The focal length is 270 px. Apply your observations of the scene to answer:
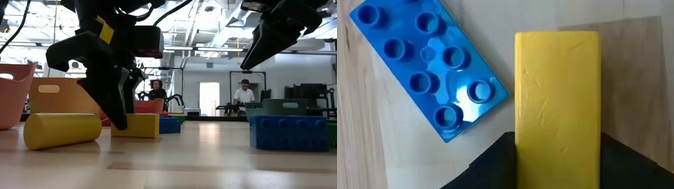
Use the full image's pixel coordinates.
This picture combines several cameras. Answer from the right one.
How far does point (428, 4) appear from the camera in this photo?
0.336 ft

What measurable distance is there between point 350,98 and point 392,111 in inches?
0.80

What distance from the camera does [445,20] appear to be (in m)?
0.103

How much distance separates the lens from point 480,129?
4.72 inches

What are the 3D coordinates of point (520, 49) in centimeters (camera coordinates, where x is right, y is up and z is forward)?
(0.5, 1.5, 8.8)

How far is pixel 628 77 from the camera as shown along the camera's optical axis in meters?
0.111

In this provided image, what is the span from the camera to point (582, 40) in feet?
0.278

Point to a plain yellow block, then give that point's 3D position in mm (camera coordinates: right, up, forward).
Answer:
(557, 105), at (17, -4, 86)

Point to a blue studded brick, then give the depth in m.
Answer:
(428, 73), 0.102 m

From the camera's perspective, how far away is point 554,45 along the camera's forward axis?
86 mm

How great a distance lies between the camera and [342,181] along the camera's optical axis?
0.129 metres

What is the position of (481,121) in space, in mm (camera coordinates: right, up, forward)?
(-10, -12, 120)

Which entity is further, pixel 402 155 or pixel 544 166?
pixel 402 155

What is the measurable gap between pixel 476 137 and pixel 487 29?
4.8 cm

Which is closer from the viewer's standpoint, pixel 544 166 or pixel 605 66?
pixel 544 166

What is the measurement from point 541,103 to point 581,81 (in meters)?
0.015

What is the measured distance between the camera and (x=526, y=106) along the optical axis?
0.288 feet

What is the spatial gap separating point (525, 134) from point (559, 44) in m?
0.032
